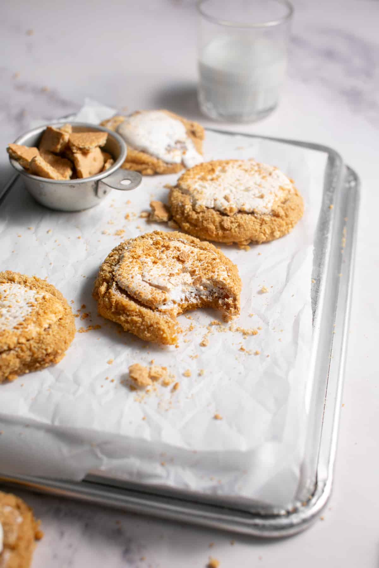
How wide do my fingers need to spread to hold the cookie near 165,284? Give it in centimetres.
8.8 centimetres
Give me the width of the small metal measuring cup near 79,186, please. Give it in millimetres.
78 millimetres
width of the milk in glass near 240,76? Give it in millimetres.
74 millimetres
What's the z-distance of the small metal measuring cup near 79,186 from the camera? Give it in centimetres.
53.7 centimetres
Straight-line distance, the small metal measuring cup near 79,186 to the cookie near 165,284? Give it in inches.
3.9 inches
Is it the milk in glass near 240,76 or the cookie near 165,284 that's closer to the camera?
The cookie
